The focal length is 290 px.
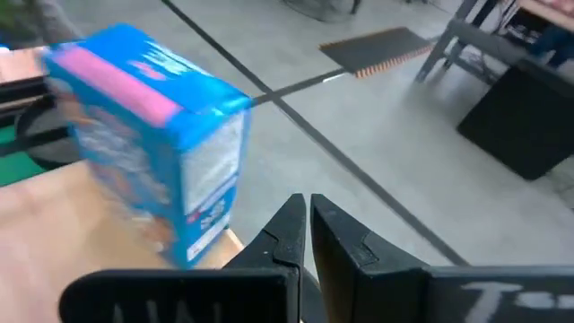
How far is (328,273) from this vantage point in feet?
0.258

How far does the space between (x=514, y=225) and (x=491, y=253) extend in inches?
11.97

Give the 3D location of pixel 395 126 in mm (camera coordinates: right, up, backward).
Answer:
(741, 234, -1972)

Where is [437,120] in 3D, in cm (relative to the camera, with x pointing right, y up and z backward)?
(110.6, 29.1, -211.7)

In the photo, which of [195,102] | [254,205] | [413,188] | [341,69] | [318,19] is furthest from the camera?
[318,19]

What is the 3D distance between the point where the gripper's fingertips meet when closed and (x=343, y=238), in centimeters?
3.8

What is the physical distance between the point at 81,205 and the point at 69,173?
1.18 inches

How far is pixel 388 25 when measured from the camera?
3153mm

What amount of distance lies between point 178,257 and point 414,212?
1541mm

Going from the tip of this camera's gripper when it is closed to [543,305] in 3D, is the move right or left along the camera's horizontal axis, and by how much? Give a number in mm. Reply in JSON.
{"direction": "right", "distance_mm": 21}

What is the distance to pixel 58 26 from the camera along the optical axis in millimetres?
1168

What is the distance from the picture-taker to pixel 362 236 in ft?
0.235

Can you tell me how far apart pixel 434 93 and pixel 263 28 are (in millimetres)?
1542

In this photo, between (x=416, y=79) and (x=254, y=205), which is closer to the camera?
(x=254, y=205)

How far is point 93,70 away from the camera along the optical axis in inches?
4.33

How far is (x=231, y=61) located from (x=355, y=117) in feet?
3.169

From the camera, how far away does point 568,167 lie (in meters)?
2.067

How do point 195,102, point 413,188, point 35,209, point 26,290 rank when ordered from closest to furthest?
point 195,102
point 26,290
point 35,209
point 413,188

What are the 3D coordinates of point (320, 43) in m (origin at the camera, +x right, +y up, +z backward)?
(0.307, 1.023, -2.545)

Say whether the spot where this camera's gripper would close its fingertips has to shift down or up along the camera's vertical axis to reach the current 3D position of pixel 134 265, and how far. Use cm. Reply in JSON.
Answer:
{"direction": "down", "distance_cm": 4.7}

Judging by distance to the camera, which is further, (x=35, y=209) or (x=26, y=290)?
(x=35, y=209)

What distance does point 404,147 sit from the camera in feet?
6.032

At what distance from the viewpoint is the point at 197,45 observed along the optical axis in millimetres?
2146

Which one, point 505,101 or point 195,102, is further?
point 505,101

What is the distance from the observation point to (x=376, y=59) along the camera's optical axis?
2535 mm

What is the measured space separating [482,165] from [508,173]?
7.11 inches

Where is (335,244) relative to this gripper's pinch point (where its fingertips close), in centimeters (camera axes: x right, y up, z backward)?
(0.2, -0.2, 3.7)
